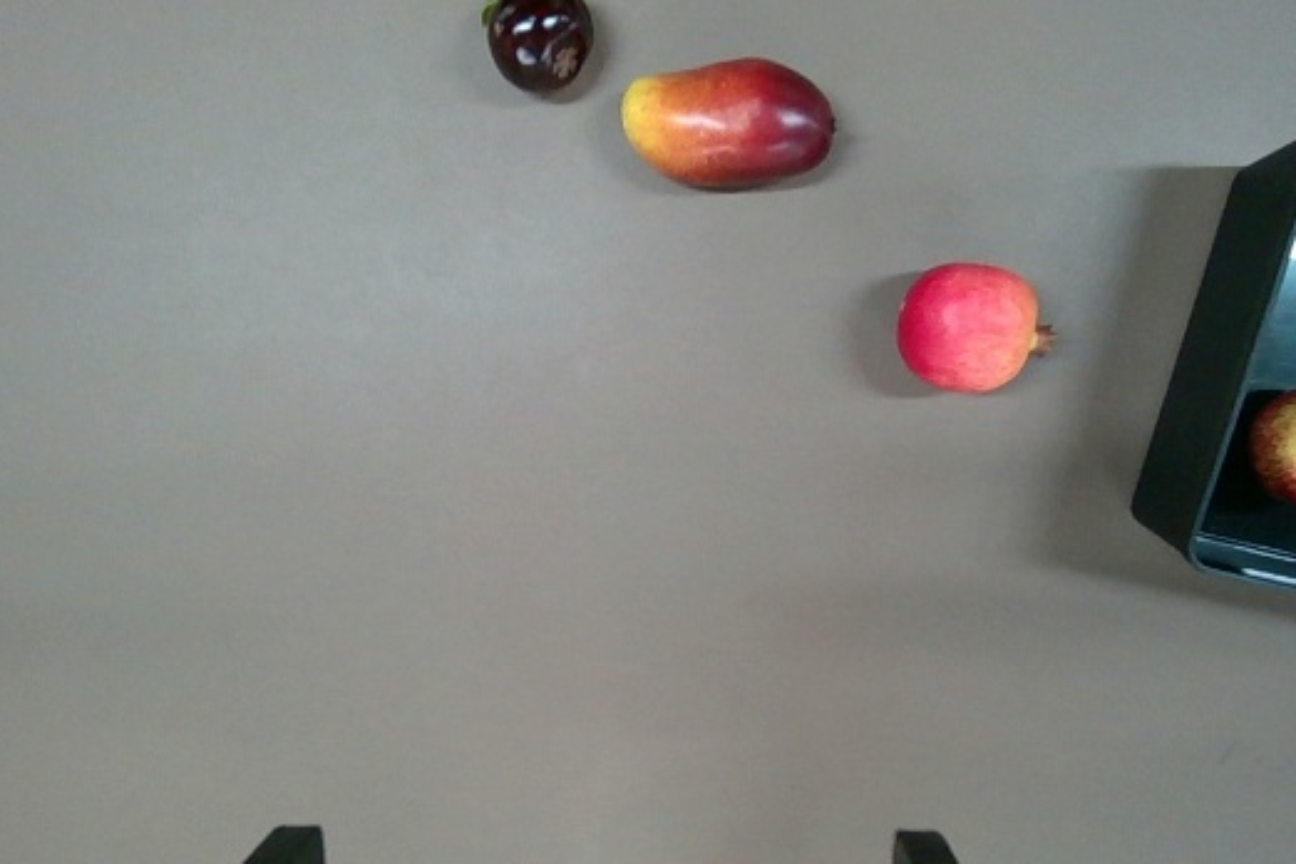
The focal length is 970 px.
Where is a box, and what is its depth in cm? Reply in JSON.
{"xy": [1217, 358], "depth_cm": 53.7}
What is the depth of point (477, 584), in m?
0.649
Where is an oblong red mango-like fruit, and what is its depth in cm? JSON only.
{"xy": [726, 125], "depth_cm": 53.2}
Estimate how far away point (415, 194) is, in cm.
60.4
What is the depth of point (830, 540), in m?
0.628
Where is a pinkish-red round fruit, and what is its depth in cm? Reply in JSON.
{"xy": [969, 326], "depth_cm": 52.9}
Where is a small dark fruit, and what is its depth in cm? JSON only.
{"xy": [542, 36], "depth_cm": 53.8}
